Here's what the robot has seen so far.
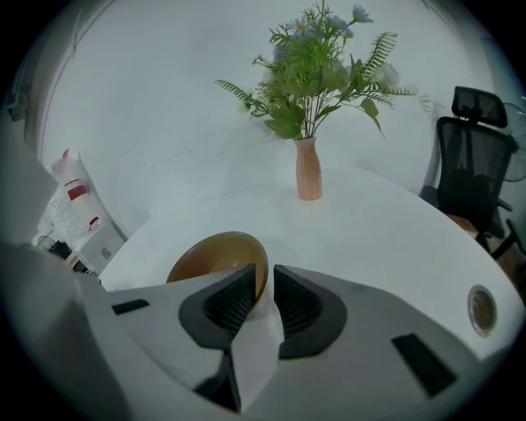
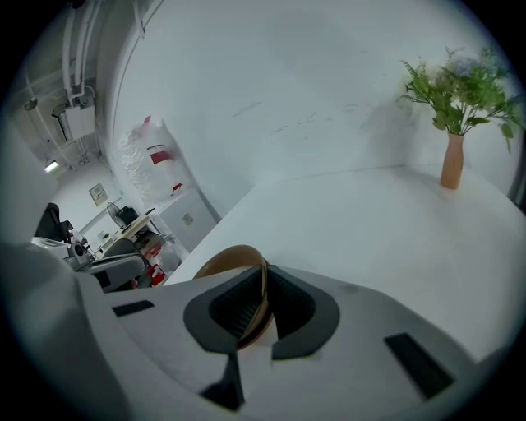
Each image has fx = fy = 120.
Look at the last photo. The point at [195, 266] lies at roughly 24 cm from the camera.
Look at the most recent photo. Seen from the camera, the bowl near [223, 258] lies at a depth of 15 cm.
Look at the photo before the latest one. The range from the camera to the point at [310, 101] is 17 cm.
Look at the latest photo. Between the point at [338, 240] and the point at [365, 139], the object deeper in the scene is the point at [365, 139].
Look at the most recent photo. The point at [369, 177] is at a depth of 30 cm.
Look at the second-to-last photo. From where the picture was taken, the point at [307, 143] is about 22 cm away.
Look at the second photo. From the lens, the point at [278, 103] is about 34 cm away.
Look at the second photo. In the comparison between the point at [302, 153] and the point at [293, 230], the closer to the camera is the point at [293, 230].
